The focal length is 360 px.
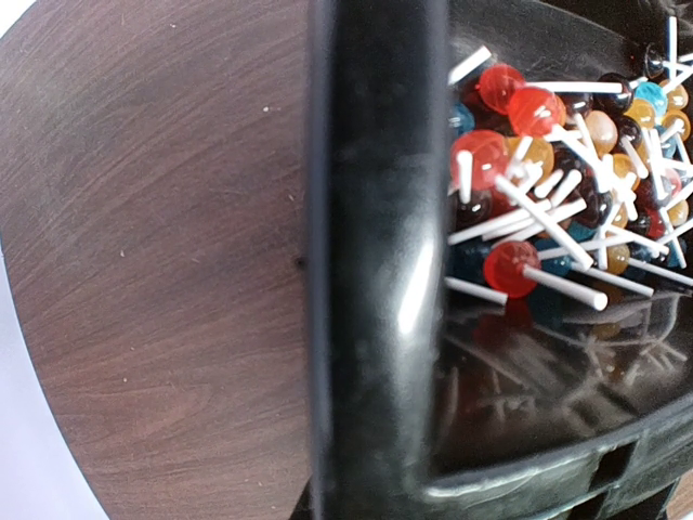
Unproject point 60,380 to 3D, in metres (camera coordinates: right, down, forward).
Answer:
(-0.237, 0.088, 0.217)

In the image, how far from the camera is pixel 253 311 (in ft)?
0.65

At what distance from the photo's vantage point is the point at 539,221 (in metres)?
0.13

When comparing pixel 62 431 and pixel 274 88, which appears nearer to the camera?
pixel 274 88

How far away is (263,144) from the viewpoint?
194 millimetres

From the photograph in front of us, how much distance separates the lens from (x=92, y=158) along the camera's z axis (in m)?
0.20

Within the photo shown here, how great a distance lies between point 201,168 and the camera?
198mm

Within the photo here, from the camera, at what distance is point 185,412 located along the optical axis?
0.678 ft

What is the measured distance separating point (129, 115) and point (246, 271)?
0.465 feet

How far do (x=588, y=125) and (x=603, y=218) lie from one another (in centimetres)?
4.2

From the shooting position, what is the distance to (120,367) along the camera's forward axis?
0.21 metres

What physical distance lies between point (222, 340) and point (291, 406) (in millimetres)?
56

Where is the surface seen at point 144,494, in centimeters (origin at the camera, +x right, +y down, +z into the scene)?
(-16.5, 17.5, 21.5)

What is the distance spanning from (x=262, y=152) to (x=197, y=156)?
4.2 cm

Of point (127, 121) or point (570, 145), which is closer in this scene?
point (570, 145)

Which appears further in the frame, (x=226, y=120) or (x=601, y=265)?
(x=226, y=120)

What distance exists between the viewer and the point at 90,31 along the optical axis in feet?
0.67
